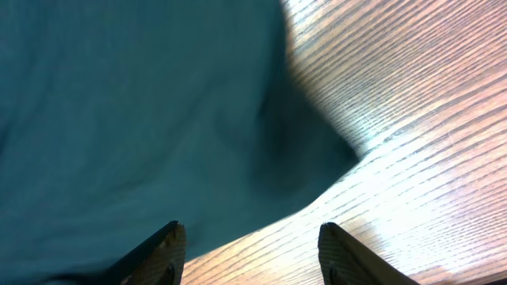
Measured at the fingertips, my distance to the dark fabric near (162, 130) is 0.16 m.
